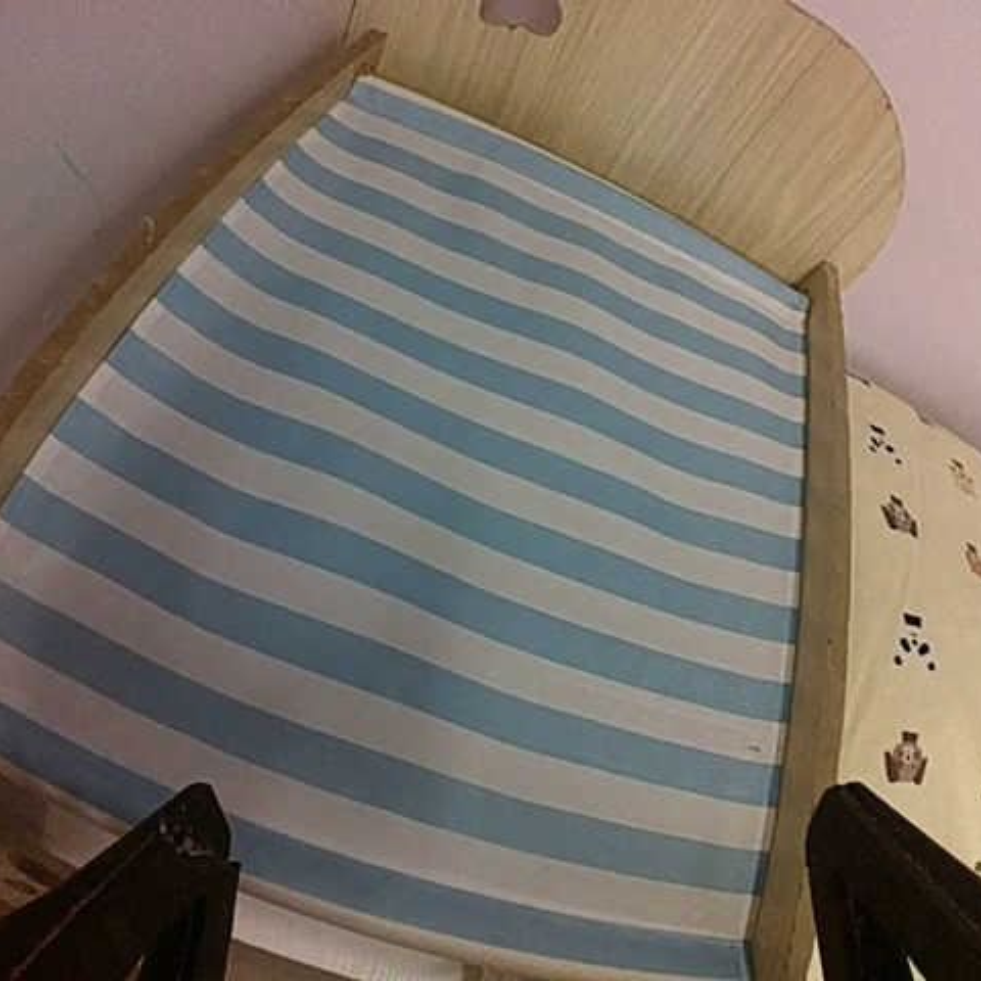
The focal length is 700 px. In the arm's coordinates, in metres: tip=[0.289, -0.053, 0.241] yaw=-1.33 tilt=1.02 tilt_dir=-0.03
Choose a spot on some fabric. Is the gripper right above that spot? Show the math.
Fabric: at (401, 546)
Where the gripper would land: (354, 833)
Gap right in the image ≈ 0.011 m
Gap up in the image ≈ 0.111 m
Image right, in the arm's axes = (cos(yaw), sin(yaw)) = (cos(-1.33), sin(-1.33)) = (0.238, -0.971)
Image up, in the arm's axes = (-sin(yaw), cos(yaw)) = (0.971, 0.238)
Move = gap right × image right + gap up × image up = 0.011 × (0.238, -0.971) + 0.111 × (0.971, 0.238) = (0.110, 0.016) m
Target = tip + move = (0.289, -0.053) + (0.110, 0.016) = (0.399, -0.037) m
Distance to move = √(0.110² + 0.016²) = 0.111 m
Lined up (within 0.02 m)? 0.111 ≥ 0.02, so no
